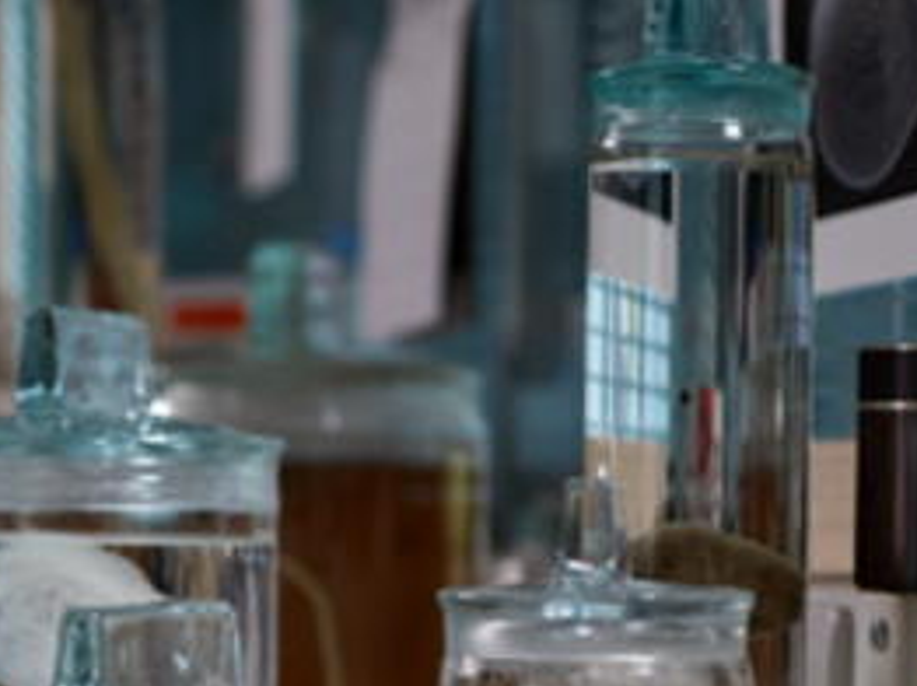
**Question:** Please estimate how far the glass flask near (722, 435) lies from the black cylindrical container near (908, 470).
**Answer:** Best guess: 6.8 cm.

